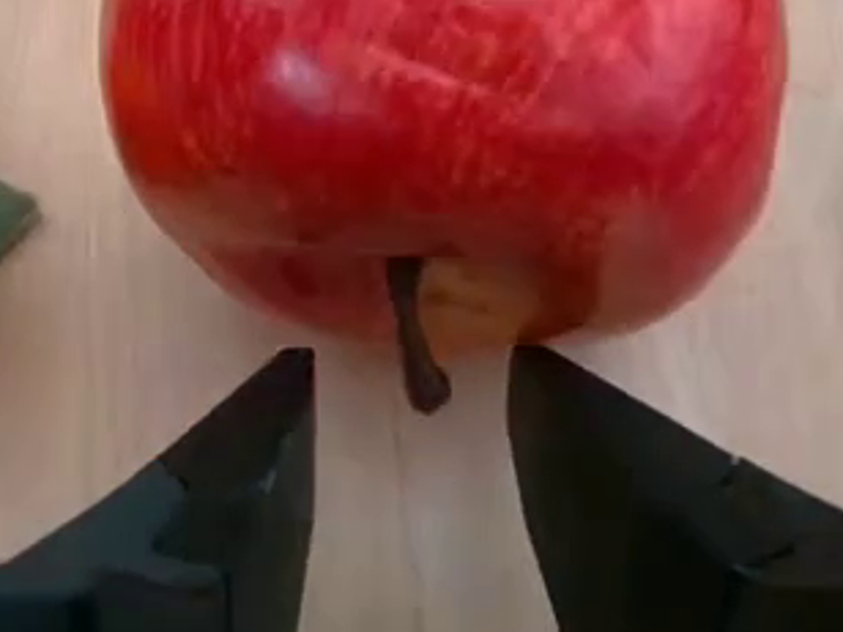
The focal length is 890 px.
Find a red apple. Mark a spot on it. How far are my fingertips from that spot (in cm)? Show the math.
Where the fingertips would meet: at (409, 380), depth ≈ 10.9 cm
Red apple: at (444, 20), depth ≈ 8.0 cm
Ahead = object depth − fingertip depth = 8.0 − 10.9 = -2.9 cm
Right of the fingertips ≈ 0.0 cm
Down from the fingertips ≈ -3.7 cm
Straight-line distance = √(ahead² + right² + down²) = √((-2.9)² + 0.0² + (-3.7)²) = 4.7 cm
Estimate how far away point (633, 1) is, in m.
0.081
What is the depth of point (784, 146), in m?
0.149
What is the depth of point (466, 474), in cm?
12.8
